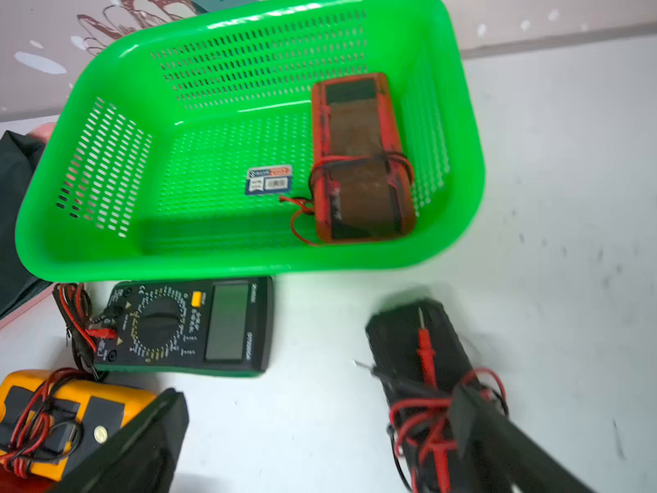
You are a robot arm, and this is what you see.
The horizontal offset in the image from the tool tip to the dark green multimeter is 116 millimetres to the left.
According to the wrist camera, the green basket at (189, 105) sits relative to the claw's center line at 78 millimetres up.
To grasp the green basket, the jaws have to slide left.
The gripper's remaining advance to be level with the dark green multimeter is 131 millimetres.
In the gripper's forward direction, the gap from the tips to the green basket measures 329 millimetres.
